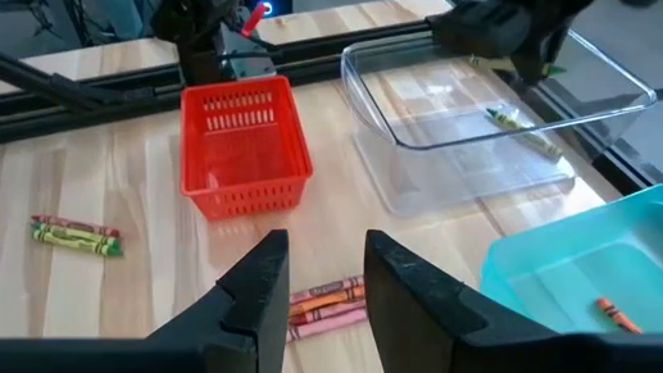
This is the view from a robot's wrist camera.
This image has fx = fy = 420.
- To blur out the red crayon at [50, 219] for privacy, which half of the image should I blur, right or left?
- Left
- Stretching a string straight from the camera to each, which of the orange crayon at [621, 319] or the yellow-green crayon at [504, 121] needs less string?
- The orange crayon
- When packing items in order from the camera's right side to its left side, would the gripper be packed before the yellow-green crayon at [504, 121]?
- No
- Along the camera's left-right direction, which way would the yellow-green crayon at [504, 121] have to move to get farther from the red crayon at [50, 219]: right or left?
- Right
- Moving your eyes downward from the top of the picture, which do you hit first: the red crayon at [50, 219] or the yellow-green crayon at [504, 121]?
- The yellow-green crayon
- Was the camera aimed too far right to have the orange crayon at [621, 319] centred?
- No
